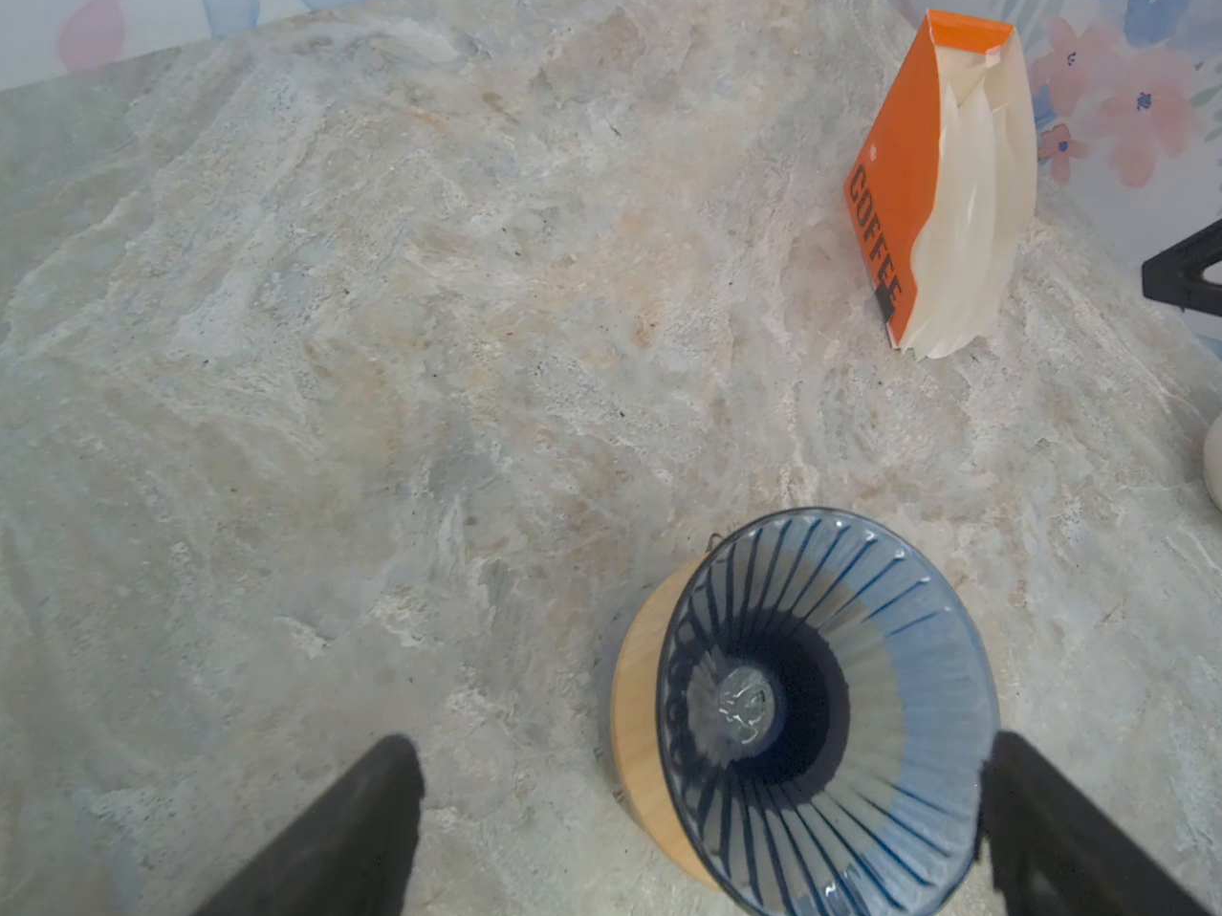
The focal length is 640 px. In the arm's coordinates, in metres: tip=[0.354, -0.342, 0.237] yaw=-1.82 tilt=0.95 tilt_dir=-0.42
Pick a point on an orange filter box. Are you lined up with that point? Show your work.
Orange filter box: pixel (943, 175)
Going straight down, the gripper lands at: (584, 751)
Gap right in the image: about 0.168 m
Gap up in the image: about 0.260 m
Image right, in the arm's axes = (cos(yaw), sin(yaw)) = (cos(-1.82), sin(-1.82)) = (-0.247, -0.969)
Image up, in the arm's axes = (-sin(yaw), cos(yaw)) = (0.969, -0.247)
Move = gap right * image right + gap up * image up = 0.168 * (-0.247, -0.969) + 0.260 * (0.969, -0.247) = (0.210, -0.227) m
Goal = tip + move = (0.354, -0.342) + (0.210, -0.227) = (0.564, -0.569) m
Distance to move = sqrt(0.210^2 + (-0.227)^2) = 0.309 m
Lined up (within 0.02 m)? 0.309 >= 0.02, so no
